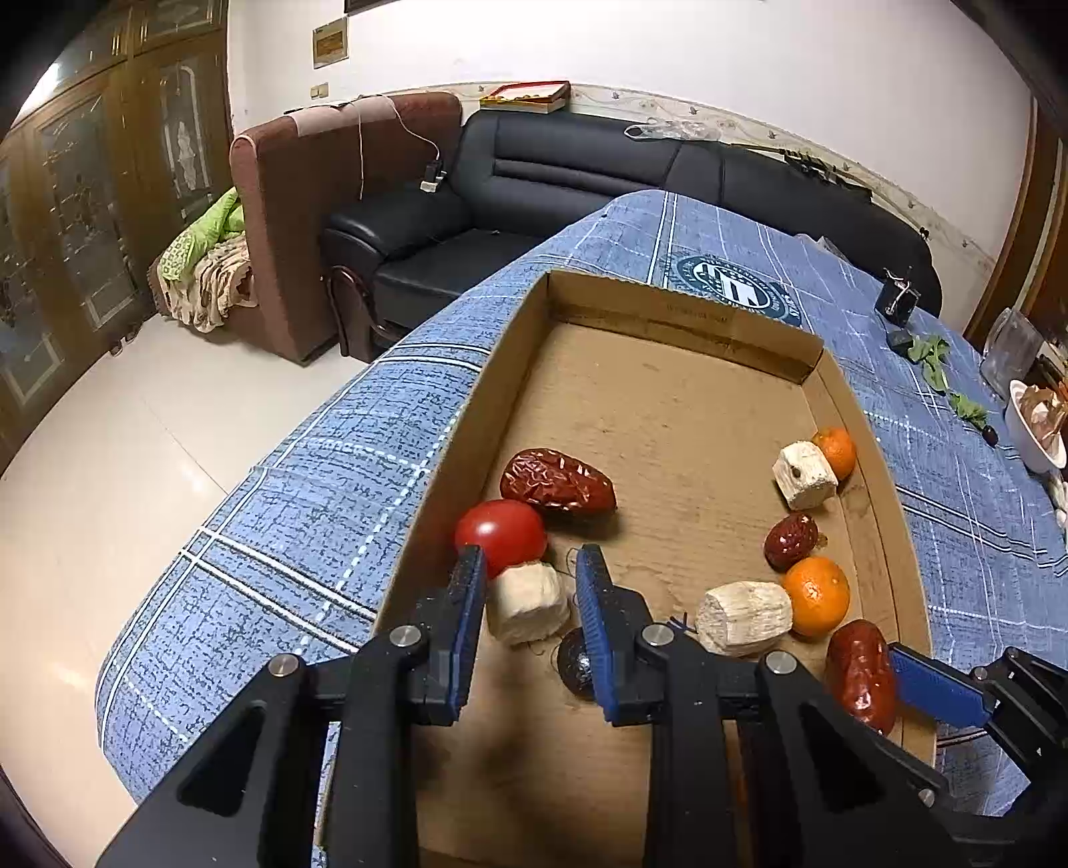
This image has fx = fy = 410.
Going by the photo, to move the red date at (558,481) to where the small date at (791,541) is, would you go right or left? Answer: Right
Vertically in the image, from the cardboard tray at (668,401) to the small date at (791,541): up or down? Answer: Down
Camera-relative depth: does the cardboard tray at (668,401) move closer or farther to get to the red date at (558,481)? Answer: Closer
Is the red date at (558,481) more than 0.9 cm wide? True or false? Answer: True
